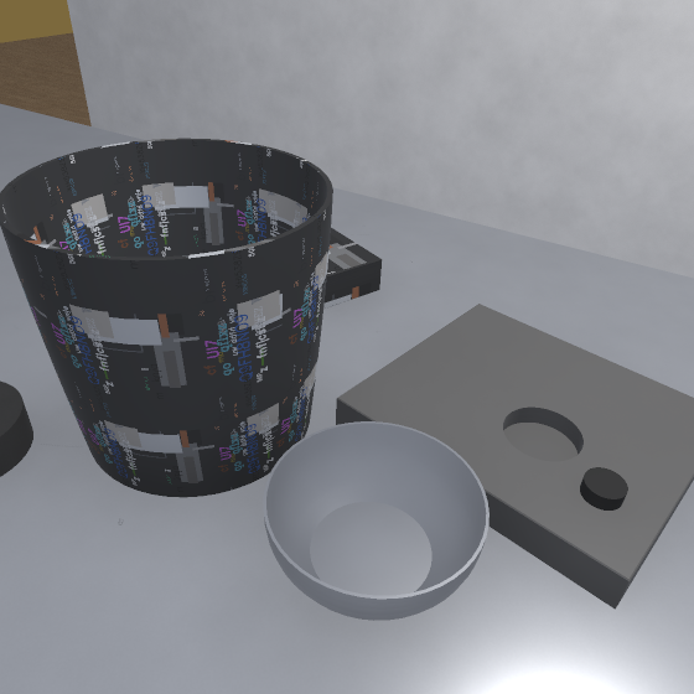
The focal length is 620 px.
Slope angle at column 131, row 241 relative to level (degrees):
86
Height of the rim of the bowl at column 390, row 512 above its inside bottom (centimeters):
3.0
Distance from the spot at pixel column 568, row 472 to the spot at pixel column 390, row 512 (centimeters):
7.6
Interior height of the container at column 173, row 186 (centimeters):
11.3
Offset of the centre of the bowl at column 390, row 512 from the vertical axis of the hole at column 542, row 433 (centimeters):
9.5
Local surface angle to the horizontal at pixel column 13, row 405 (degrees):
0
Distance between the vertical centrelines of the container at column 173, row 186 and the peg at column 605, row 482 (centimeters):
18.4
